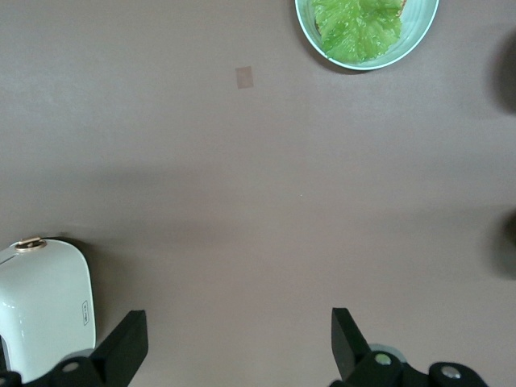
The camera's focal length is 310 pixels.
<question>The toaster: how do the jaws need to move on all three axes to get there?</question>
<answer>Left 27.8 centimetres, then down 12.1 centimetres, then forward 24.3 centimetres</answer>
